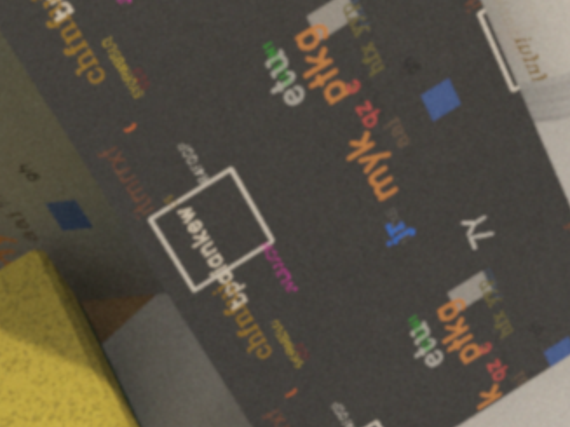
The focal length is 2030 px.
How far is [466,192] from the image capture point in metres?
0.461

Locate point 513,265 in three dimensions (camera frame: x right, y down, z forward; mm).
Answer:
(54, 12, 476)

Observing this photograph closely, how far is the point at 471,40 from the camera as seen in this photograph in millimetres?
442

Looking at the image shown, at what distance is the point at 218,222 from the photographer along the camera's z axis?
44.0 centimetres

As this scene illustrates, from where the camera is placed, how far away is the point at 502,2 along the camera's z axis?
1.782ft

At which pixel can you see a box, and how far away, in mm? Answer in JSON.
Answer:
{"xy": [281, 108], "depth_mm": 433}

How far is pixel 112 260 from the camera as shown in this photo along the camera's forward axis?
22.78 inches

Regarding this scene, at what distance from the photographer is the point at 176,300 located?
446 millimetres

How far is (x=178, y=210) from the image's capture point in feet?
1.428

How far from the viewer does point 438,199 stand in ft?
1.505
